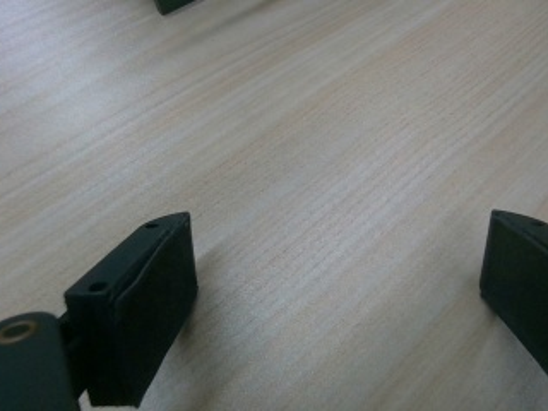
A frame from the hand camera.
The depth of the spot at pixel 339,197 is 11.6 centimetres.
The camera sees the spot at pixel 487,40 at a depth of 14.6 centimetres.
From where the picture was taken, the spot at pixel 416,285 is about 10.1 centimetres away.
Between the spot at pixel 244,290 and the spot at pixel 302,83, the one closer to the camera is the spot at pixel 244,290.
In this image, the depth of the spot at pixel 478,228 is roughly 10.7 centimetres.
